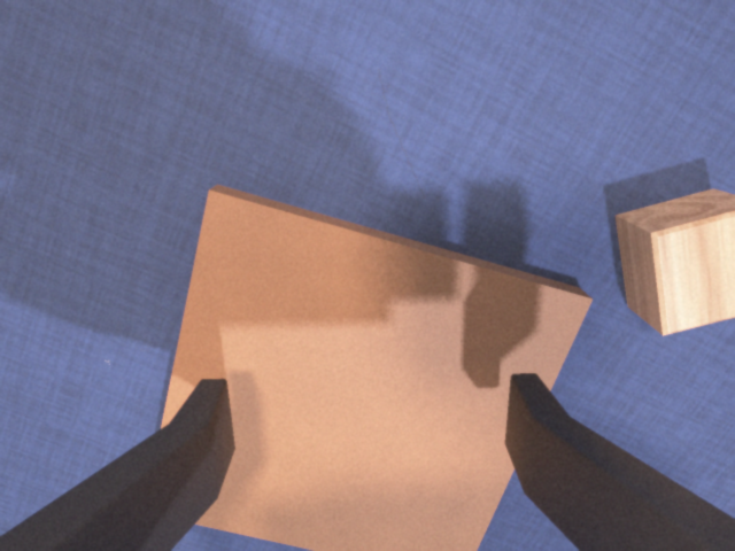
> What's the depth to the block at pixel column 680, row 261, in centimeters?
13.0 cm
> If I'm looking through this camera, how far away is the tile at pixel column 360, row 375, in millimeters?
154 mm
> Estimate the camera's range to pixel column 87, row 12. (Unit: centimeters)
13.1 cm
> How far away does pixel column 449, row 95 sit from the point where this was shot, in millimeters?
138 mm
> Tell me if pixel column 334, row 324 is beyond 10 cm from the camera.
yes
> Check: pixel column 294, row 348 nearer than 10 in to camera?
yes
